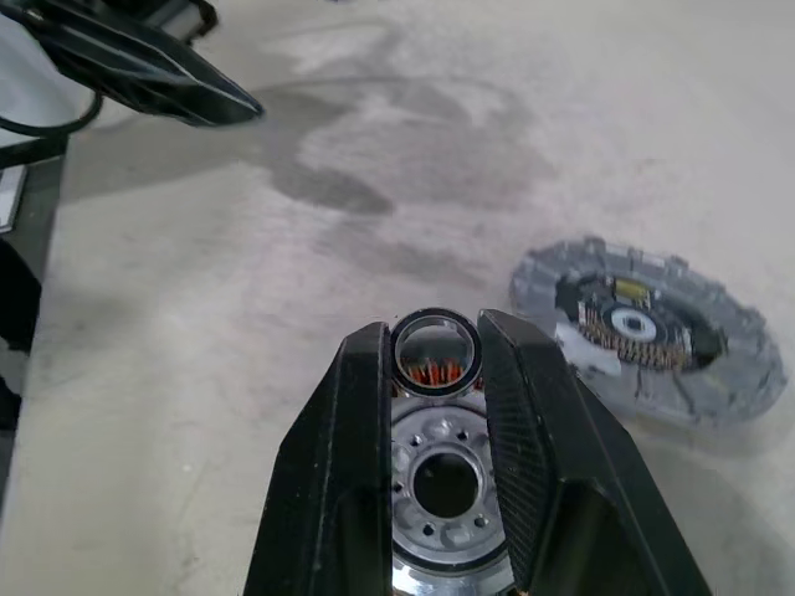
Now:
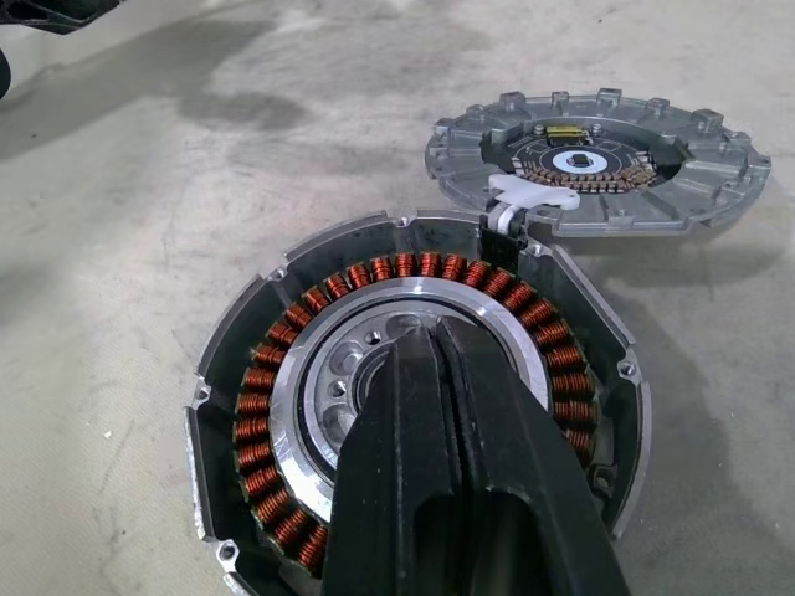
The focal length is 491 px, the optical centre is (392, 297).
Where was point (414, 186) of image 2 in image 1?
[464, 297]
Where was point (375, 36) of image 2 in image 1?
[445, 140]
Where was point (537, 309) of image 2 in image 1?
hidden
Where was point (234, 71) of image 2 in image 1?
[317, 146]
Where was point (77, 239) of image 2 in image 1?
[167, 281]
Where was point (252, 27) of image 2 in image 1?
[337, 105]
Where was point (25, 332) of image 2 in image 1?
[118, 360]
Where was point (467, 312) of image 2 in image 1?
hidden
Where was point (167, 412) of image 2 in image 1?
[239, 460]
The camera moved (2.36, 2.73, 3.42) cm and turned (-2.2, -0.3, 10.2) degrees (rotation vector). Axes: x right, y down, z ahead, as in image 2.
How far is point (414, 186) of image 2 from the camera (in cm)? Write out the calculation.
Match in image 1: (464, 297)
Lens distortion: small
Without the rotation = (464, 297) rotated by (2.2, 0.3, -10.2) degrees = (464, 265)
Parallax in y = 265 − 186 = 79 px
Pixels from centre = 265 − 297 = -32 px
Depth = (focal length × move down − pixels from centre × move ahead) / parallax = (491 × 2.73 − (-32) × 3.42) / 79 = (1340.43 − (-109.44)) / 79 = 1449.87 / 79 = 18.4 cm
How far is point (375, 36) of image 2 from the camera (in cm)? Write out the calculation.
Match in image 1: (445, 140)
Lens distortion: small
Without the rotation = (445, 140) rotated by (2.2, 0.3, -10.2) degrees = (418, 112)
Parallax in y = 112 − 36 = 76 px
Pixels from centre = 112 − 297 = -185 px
Depth = (focal length × move down − pixels from centre × move ahead) / parallax = (491 × 2.73 − (-185) × 3.42) / 76 = (1340.43 − (-632.7)) / 76 = 1973.13 / 76 = 26.0 cm
